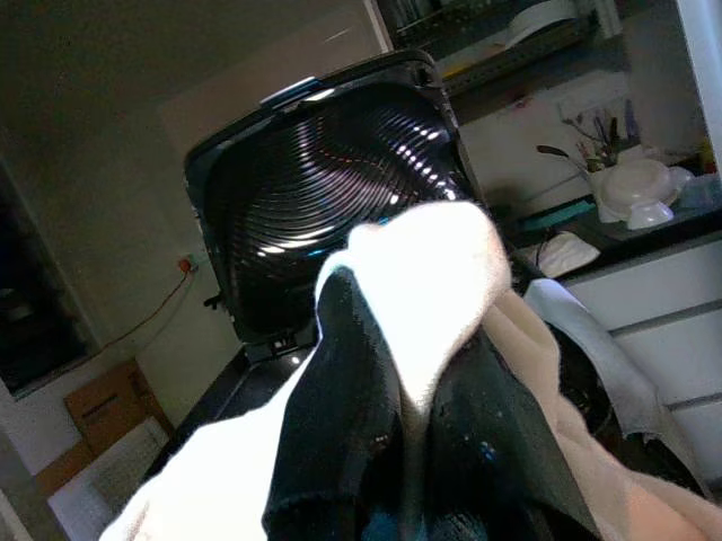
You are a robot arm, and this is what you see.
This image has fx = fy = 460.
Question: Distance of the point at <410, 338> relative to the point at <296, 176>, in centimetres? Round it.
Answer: 74 centimetres

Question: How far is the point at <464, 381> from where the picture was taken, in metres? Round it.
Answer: 0.06 metres

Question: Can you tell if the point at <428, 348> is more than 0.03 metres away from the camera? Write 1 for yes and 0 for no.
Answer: 1

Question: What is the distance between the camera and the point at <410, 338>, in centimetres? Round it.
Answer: 7 centimetres

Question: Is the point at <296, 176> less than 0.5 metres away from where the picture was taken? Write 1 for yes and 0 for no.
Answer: 0

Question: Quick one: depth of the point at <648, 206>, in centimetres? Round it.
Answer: 88 centimetres

